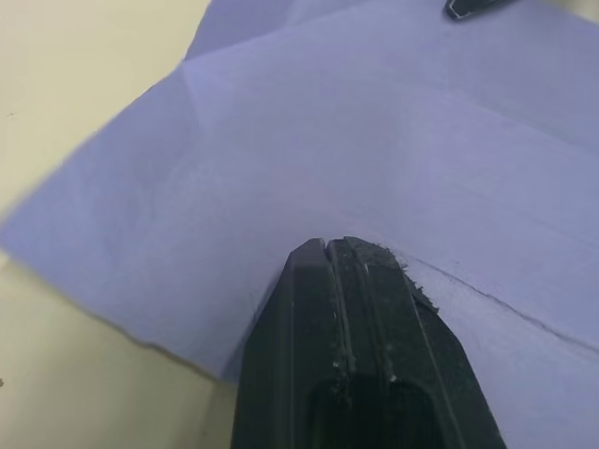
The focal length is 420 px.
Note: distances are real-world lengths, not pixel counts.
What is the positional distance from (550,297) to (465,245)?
0.02 meters

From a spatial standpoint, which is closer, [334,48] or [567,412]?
[567,412]

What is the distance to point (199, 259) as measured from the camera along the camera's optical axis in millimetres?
94

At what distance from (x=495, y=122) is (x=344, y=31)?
53 mm

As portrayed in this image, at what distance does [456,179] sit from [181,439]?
0.09 m

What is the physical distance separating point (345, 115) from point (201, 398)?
0.08 metres

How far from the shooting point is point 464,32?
134 millimetres

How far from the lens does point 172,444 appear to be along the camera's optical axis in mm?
80

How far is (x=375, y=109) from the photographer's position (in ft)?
0.39

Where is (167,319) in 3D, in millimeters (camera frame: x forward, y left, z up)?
(90, 28, -20)

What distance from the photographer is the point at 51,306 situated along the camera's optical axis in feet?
0.29

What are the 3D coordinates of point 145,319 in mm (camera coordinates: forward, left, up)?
(90, 33, -20)

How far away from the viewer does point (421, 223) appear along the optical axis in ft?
0.35

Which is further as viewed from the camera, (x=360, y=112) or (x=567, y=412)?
(x=360, y=112)

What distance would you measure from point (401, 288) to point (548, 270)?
2.10 inches

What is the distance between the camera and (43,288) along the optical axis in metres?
0.09

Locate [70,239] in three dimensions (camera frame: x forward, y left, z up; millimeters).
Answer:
(89, 49, -3)

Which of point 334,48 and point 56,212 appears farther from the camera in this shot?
point 334,48

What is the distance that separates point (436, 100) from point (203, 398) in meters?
0.10

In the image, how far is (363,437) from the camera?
55 mm

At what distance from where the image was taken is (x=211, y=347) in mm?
85
